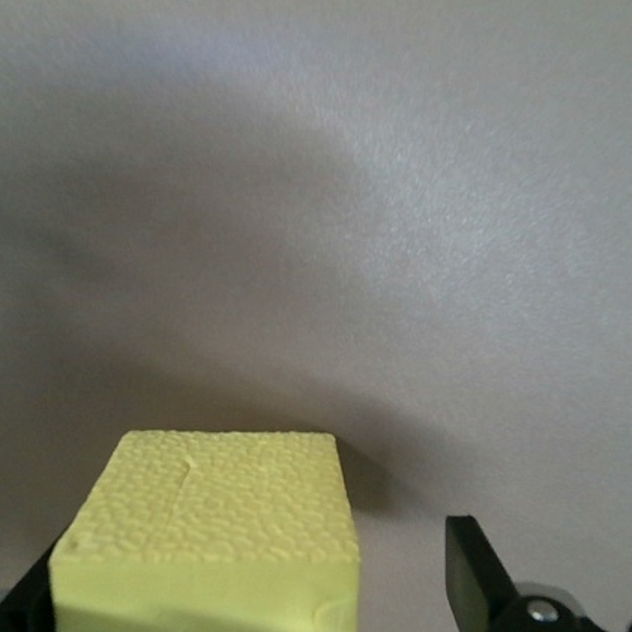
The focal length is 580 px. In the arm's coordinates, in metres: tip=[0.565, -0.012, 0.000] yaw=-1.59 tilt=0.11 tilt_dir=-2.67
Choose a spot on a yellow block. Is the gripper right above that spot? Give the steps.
Yellow block: pixel (209, 556)
Spot straight below the gripper: (276, 517)
Error right in the picture ≈ -0.012 m
Error up in the picture ≈ 0.027 m (measured parallel to the ground, though from here the point appears below the landing spot)
Picture right, in the arm's axes = (cos(yaw), sin(yaw)) = (cos(-1.59), sin(-1.59)) = (-0.019, -1.000)
Picture up, in the arm's axes = (-sin(yaw), cos(yaw)) = (1.000, -0.019)
Move = error right × picture right + error up × picture up = -0.012 × (-0.019, -1.000) + 0.027 × (1.000, -0.019) = (0.027, 0.011) m
Target = tip + move = (0.565, -0.012) + (0.027, 0.011) = (0.592, -0.001) m
Length of the move = √(0.027² + 0.011²) = 0.029 m
Lined up (within 0.02 m)? 0.029 ≥ 0.02, so no
